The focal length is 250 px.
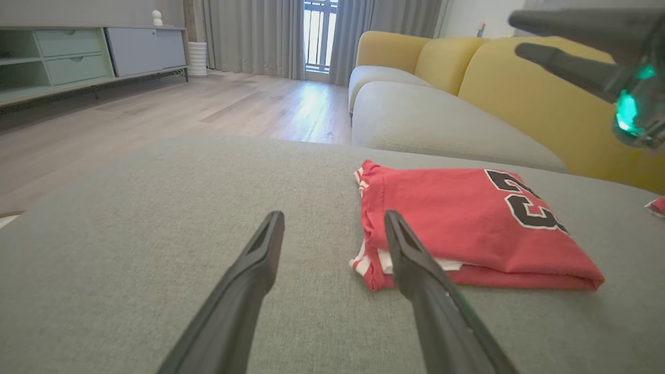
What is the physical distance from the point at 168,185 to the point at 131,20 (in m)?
2.83

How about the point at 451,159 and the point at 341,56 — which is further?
the point at 341,56

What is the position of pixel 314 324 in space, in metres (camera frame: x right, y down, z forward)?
(-0.012, 0.087, 0.174)

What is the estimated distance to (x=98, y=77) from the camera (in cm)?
160.0

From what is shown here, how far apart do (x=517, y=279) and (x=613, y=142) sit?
2.274 ft

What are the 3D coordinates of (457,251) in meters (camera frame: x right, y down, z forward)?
(0.102, 0.043, 0.205)

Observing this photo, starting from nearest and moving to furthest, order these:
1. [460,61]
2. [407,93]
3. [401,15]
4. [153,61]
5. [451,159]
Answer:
[451,159]
[407,93]
[460,61]
[153,61]
[401,15]

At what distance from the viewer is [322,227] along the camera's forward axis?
0.25 m

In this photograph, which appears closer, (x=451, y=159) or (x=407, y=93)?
(x=451, y=159)

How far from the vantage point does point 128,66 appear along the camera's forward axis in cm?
180.6

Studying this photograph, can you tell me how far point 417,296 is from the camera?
7.6 cm

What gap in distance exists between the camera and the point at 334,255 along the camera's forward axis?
221 millimetres

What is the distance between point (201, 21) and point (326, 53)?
62.15 inches

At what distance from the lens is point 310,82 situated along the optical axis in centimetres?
336.6

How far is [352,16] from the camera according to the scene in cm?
308.8

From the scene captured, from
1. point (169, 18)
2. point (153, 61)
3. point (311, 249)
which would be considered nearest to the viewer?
point (311, 249)

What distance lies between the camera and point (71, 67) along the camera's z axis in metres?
1.41

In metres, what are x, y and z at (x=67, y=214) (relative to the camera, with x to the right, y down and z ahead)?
(-0.265, 0.016, 0.242)

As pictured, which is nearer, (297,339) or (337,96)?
(297,339)

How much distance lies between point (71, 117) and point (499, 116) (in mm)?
2287

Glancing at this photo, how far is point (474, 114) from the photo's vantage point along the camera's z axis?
925mm

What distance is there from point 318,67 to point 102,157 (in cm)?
306.9

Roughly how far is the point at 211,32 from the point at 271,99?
6.139ft
